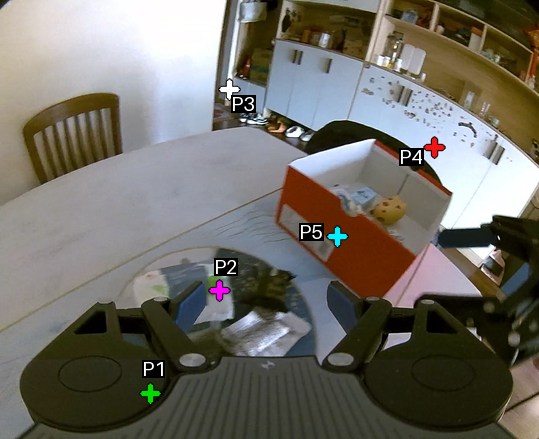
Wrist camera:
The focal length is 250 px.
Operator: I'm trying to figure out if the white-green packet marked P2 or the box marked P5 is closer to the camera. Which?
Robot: the white-green packet
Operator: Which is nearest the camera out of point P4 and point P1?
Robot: point P1
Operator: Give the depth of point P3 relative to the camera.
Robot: 2804 mm
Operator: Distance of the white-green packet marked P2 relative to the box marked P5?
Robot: 164 mm
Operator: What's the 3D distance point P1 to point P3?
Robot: 3283 mm
